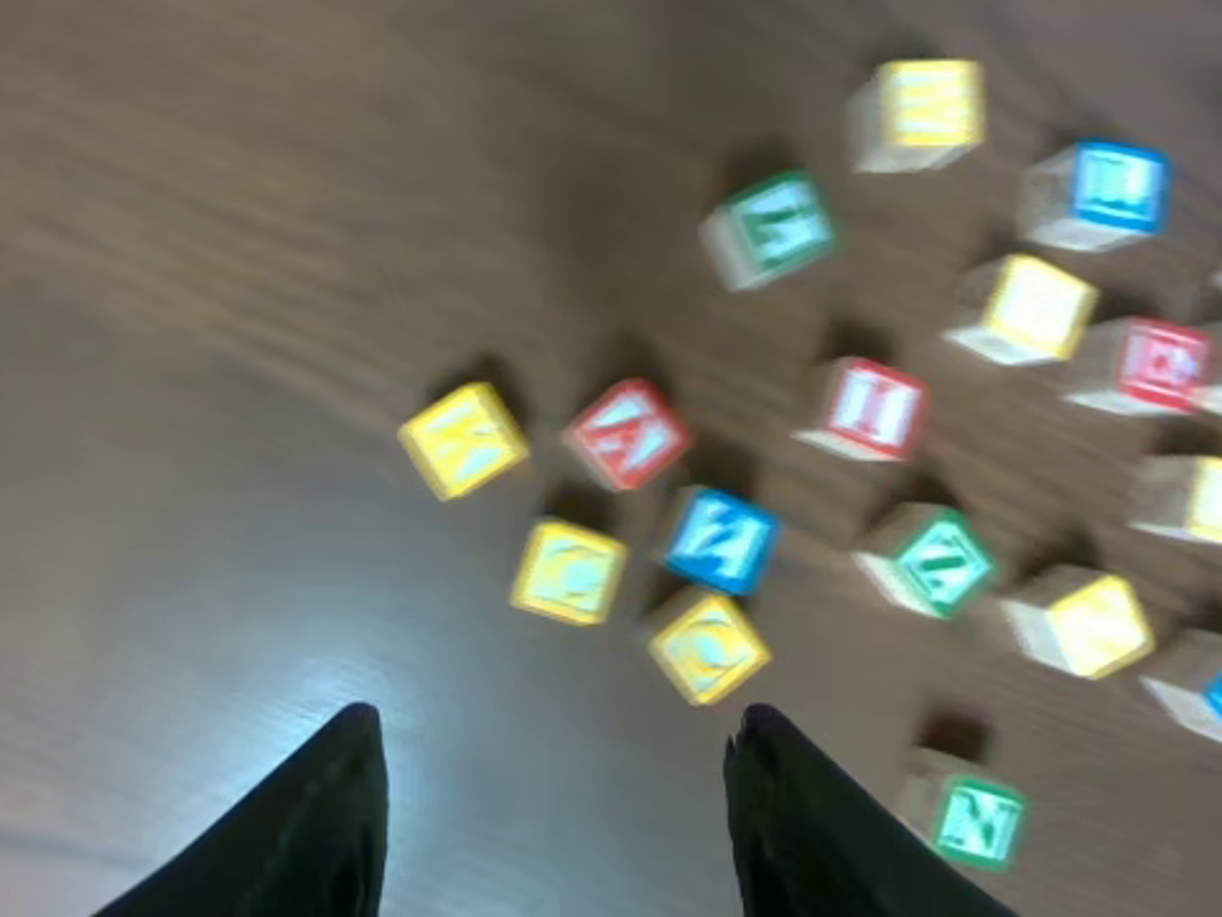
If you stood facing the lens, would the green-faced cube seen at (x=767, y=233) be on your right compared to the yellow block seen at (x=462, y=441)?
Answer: no
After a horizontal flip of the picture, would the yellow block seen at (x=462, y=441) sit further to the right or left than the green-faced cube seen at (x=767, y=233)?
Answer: right
